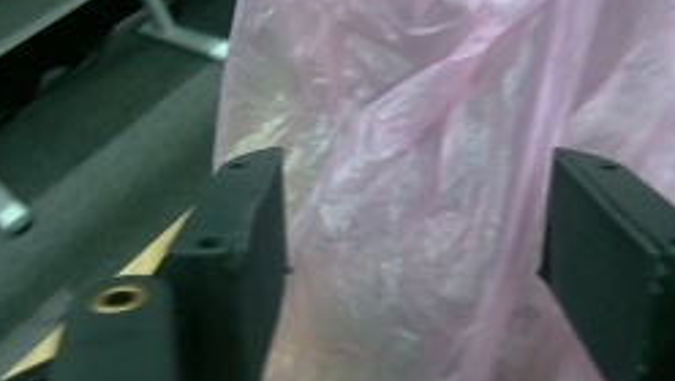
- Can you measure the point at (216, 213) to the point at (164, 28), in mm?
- I'd say 2106 mm.
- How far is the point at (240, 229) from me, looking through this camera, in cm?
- Depth: 8.1 cm.
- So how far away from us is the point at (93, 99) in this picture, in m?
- Estimated at 1.920 m.
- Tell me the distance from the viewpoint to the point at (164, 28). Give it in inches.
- Estimated at 80.2 in.
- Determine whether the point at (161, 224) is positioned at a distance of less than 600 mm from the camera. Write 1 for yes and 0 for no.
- 0
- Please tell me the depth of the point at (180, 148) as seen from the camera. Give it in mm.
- That's 1637 mm.
